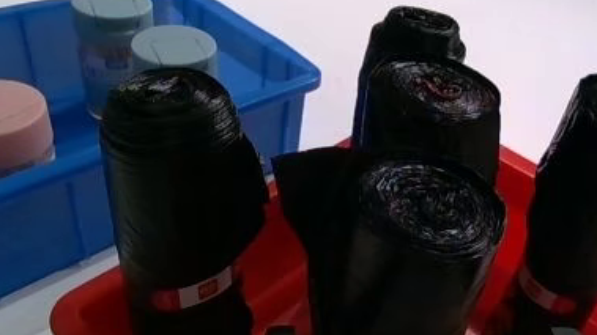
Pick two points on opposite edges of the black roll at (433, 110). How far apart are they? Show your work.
Actual size ≈ 4.6 cm
Edges: (368, 92), (498, 129)
Apparent size = √((498 - 368)² + (129 - 92)²) = 135 px
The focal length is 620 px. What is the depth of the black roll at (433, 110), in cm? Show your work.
Distance = focal length · actual size / apparent size = 620 · 4.6 / 135 = 21.1 cm
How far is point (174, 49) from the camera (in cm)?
35.9
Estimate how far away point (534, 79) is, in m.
0.61
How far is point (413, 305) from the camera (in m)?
0.16
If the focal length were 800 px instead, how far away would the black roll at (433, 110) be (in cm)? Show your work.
Distance = focal length · actual size / apparent size = 800 · 4.6 / 135 = 27.3 cm
